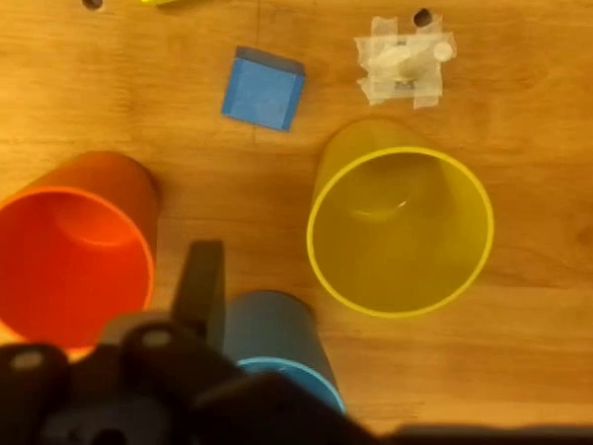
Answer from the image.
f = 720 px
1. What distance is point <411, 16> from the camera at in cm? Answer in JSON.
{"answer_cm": 35.1}
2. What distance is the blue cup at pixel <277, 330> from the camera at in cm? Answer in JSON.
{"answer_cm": 35.8}
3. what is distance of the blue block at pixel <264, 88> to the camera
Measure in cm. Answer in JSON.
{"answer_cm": 33.4}
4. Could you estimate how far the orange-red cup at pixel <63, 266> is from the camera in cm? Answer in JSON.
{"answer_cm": 36.7}
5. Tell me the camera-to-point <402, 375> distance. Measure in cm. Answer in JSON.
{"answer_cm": 43.5}
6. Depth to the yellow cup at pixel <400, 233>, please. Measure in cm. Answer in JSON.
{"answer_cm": 37.4}
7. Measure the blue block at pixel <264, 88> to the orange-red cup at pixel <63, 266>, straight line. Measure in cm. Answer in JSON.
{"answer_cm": 13.8}
